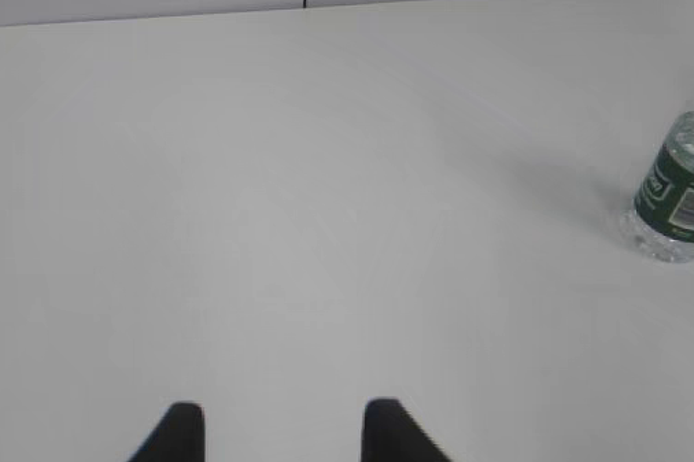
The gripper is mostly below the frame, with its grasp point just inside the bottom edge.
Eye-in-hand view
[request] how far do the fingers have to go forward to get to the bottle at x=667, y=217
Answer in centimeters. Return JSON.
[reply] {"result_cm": 31.6}
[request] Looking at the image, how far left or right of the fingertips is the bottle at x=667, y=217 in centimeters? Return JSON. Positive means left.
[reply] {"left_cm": -24.9}
